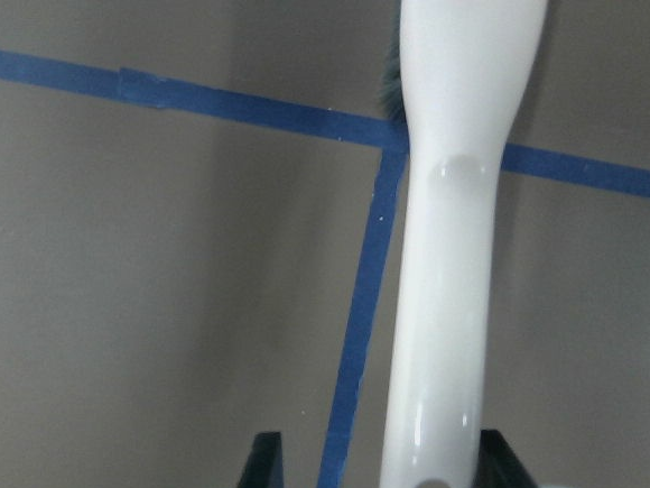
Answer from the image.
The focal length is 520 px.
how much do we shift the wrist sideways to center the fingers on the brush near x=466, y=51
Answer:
Should be 2.1 centimetres to the right.
